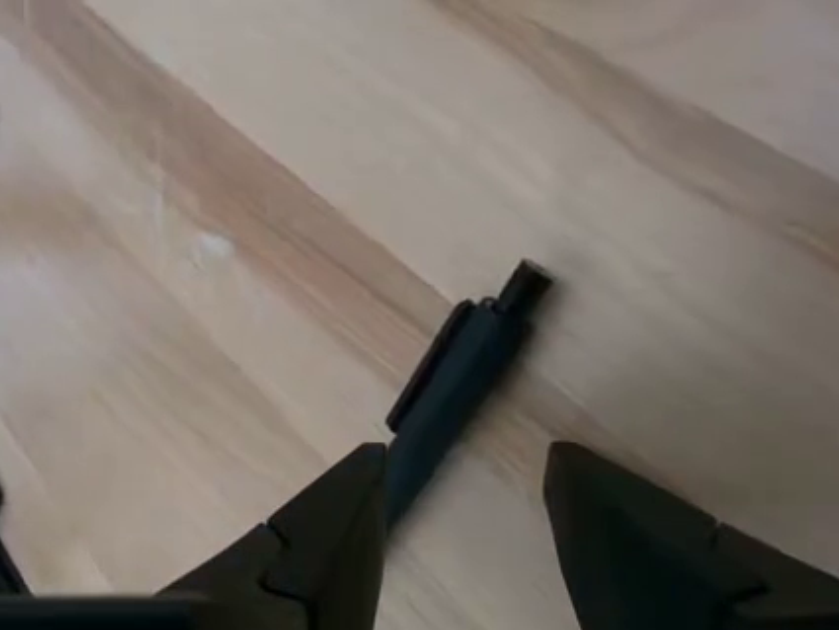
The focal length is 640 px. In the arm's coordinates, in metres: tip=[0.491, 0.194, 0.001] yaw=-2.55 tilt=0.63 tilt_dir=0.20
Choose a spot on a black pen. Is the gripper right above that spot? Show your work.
Black pen: at (453, 376)
Going straight down, the gripper lands at: (467, 468)
Error right in the picture ~ -0.002 m
Error up in the picture ~ 0.016 m
Picture right, in the arm's axes = (cos(yaw), sin(yaw)) = (cos(-2.55), sin(-2.55)) = (-0.830, -0.558)
Picture up, in the arm's axes = (-sin(yaw), cos(yaw)) = (0.558, -0.830)
Move = error right * picture right + error up * picture up = -0.002 * (-0.830, -0.558) + 0.016 * (0.558, -0.830) = (0.011, -0.012) m
Target = tip + move = (0.491, 0.194) + (0.011, -0.012) = (0.502, 0.182) m
Distance to move = sqrt(0.011**2 + (-0.012)**2) = 0.016 m
Lined up (within 0.02 m)? 0.016 < 0.02, so yes
